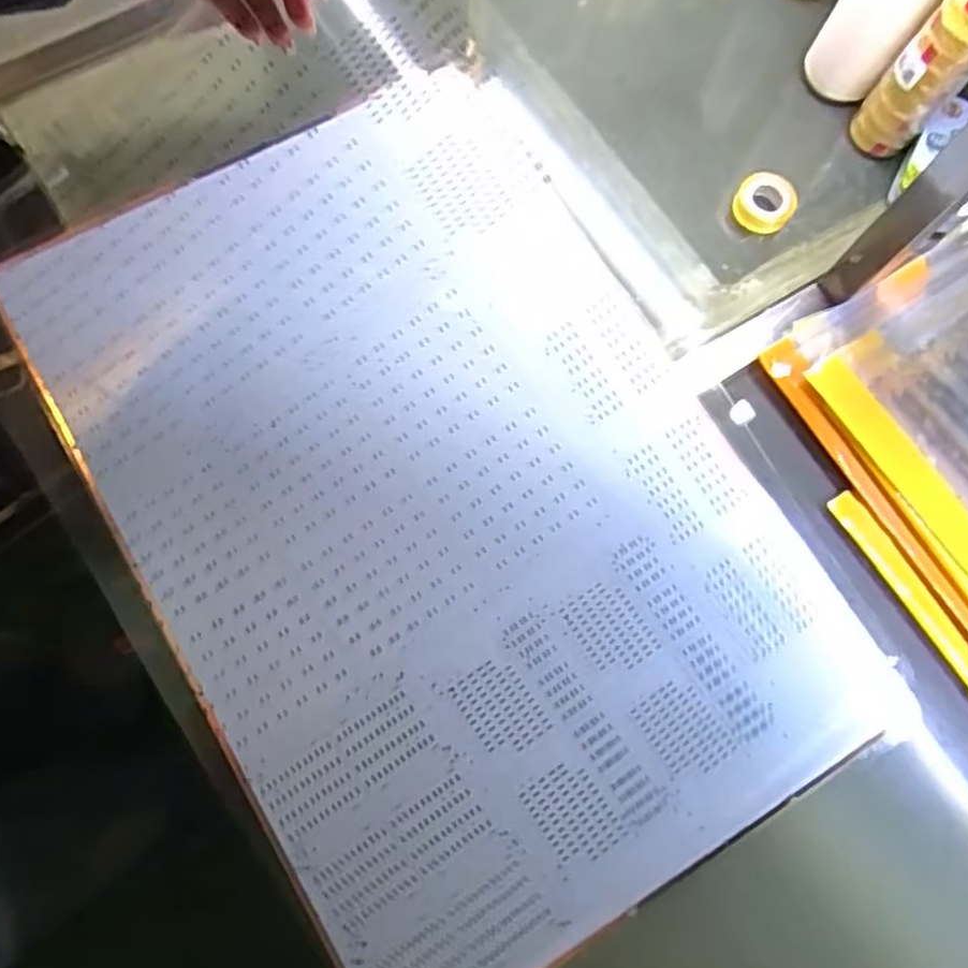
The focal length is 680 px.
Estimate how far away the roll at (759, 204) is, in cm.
55.4
